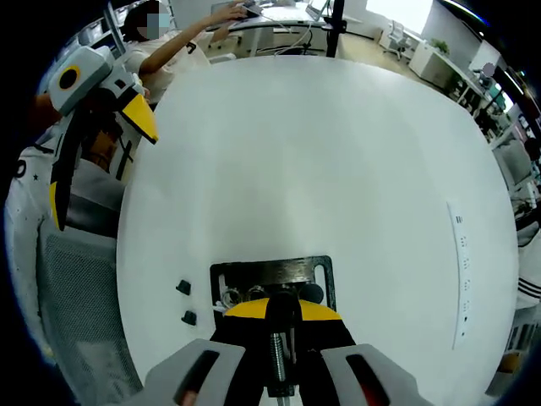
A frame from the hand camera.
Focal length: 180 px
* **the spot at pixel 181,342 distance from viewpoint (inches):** 6.6
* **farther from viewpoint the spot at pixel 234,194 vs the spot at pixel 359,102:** spot at pixel 359,102
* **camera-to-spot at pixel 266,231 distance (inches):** 8.3
